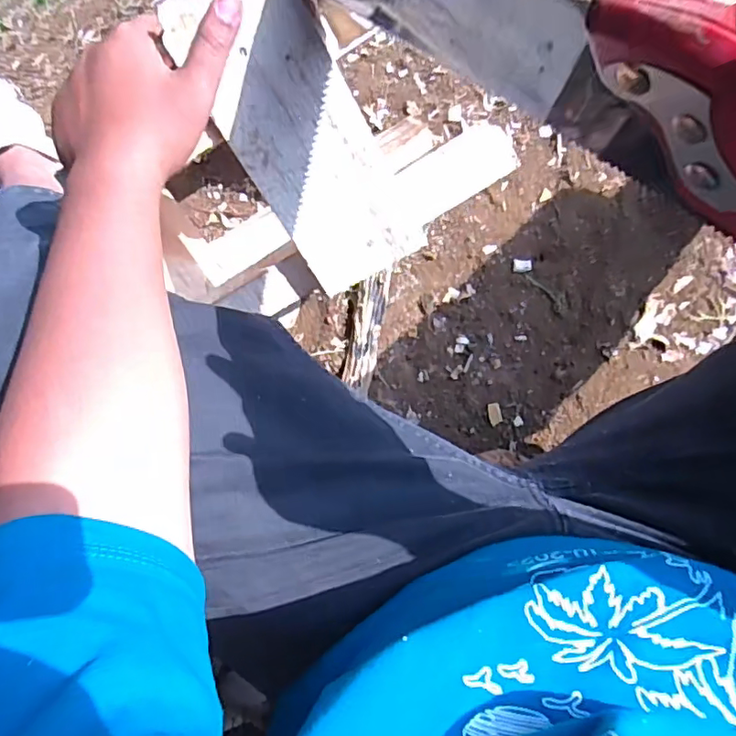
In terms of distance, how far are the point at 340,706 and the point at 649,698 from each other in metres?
0.125

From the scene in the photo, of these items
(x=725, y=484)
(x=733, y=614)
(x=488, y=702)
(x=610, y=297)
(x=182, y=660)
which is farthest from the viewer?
(x=610, y=297)

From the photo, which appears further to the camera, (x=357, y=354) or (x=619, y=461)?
(x=357, y=354)

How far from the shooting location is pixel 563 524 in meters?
0.352

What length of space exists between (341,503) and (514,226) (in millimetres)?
423

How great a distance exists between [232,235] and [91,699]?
1.959 ft

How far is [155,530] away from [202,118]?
26.1 cm

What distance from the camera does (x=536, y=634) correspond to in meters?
0.253

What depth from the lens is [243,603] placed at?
1.152 ft

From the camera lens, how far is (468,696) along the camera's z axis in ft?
0.767

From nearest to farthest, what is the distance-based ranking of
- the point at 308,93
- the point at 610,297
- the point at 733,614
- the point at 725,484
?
the point at 733,614 → the point at 725,484 → the point at 308,93 → the point at 610,297

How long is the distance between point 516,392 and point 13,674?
53.2cm

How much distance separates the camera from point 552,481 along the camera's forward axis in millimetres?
423

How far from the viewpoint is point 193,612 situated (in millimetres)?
226

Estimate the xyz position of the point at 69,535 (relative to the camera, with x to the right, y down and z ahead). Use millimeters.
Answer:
(-115, 65, 213)

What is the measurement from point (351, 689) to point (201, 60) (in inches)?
14.12

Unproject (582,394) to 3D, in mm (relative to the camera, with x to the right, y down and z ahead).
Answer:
(221, 27, 604)

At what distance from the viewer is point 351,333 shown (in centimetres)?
66.0

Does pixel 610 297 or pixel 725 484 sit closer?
pixel 725 484

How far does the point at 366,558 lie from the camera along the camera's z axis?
353 millimetres

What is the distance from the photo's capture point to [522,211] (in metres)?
0.659

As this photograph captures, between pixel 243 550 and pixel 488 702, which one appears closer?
pixel 488 702

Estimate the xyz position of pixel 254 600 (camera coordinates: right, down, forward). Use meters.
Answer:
(-0.071, 0.145, 0.350)
